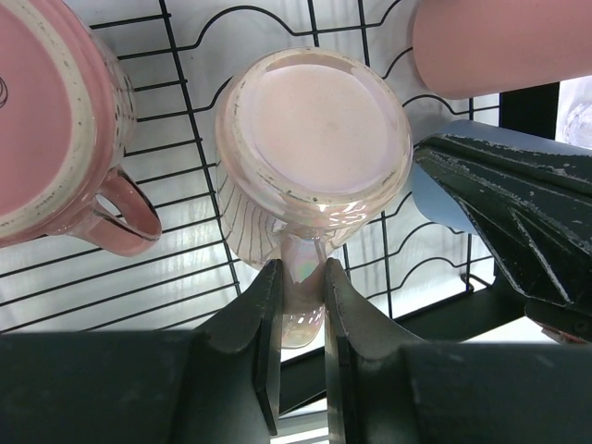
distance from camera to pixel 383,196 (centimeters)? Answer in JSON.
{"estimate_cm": 14.4}
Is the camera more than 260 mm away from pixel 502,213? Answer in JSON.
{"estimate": false}
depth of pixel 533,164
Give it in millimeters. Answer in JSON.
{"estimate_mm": 117}
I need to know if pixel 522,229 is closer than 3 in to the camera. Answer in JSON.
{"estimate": false}
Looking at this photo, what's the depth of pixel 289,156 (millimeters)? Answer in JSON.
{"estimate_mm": 140}
